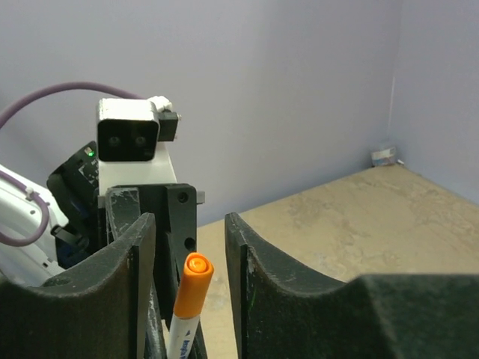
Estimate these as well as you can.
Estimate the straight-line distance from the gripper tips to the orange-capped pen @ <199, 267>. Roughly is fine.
About 0.03 m.

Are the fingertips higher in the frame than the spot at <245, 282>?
Yes.

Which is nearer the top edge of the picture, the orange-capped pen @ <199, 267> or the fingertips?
The fingertips.

